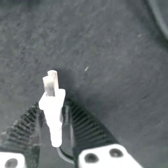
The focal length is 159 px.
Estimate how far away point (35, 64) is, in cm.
11.1
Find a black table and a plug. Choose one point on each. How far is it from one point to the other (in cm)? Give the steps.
Black table: pixel (124, 52), depth ≈ 10.8 cm
Plug: pixel (51, 99), depth ≈ 10.7 cm
Gap across the image ≈ 5.9 cm
Depth gap = 10.8 - 10.7 = 0.1 cm
Distance = sqrt(gap across the image^2 + depth gap^2) = sqrt(5.9^2 + 0.1^2) = 5.9 cm
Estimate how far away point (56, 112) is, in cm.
11.0
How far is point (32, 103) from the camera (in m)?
0.122
